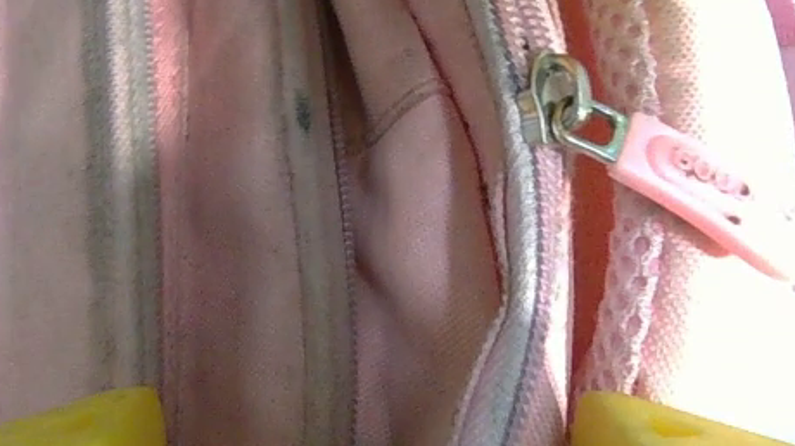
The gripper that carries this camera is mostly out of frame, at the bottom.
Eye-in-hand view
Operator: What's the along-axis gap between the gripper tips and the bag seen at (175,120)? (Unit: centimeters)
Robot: I'd say 4.7cm.
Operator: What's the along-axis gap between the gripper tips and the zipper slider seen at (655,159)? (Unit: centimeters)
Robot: I'd say 1.5cm.
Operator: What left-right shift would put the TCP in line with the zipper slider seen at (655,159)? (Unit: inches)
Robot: Just about 1.5in to the right.
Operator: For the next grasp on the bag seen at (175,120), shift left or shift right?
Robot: It's left for the bag seen at (175,120).
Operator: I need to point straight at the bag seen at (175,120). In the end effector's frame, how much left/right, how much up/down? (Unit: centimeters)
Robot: The gripper should go 3.5cm to the left and 2.7cm up.
